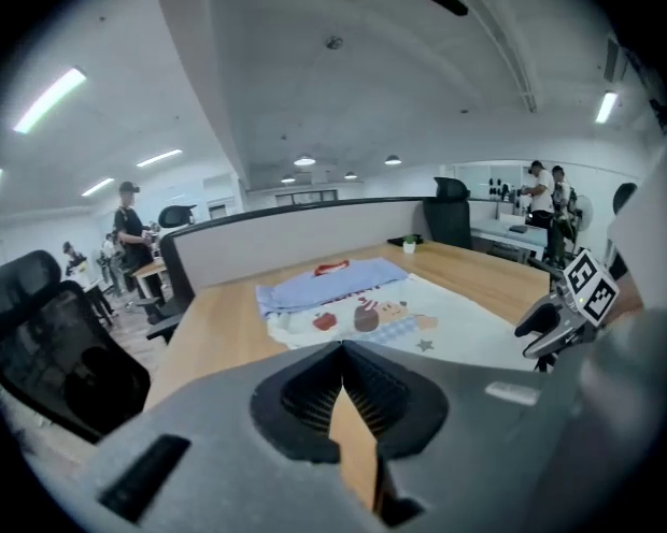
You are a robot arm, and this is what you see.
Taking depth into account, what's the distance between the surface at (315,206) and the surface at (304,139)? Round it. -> Roughly 17 feet
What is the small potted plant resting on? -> The small potted plant is on the wooden desk.
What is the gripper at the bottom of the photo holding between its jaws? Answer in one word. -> Nothing
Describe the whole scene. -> A wide-angle view shows a bright office-like room with a wooden desk, a low partition and black office chairs. Clothing is laid out on the desk, and a second gripper with a black-and-white square marker is at the right. Several people are standing in the background on both sides of the room.
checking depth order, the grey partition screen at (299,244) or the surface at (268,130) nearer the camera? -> The grey partition screen at (299,244)
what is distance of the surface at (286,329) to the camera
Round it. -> Roughly 1 foot
